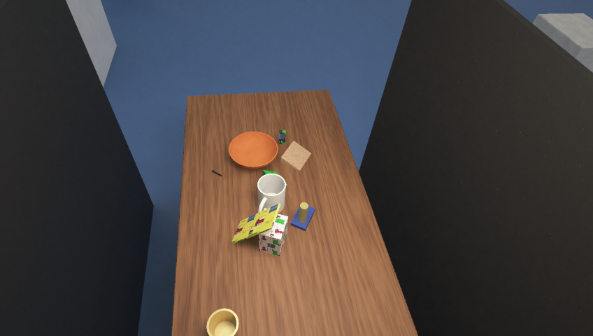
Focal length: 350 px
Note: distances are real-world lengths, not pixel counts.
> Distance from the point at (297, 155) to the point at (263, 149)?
11 centimeters.
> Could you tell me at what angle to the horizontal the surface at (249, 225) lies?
50 deg.
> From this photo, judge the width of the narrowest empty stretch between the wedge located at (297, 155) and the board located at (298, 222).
13 centimeters.
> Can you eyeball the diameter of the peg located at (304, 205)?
2 centimeters.
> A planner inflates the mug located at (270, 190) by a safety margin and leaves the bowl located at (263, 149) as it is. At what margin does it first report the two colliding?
7 centimeters.
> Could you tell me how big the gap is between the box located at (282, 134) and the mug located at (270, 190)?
20 centimeters.
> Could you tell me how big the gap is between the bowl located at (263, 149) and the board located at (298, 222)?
15 centimeters.
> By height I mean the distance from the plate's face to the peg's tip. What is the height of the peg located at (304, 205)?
6 centimeters.
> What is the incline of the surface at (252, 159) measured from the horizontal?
0 deg.
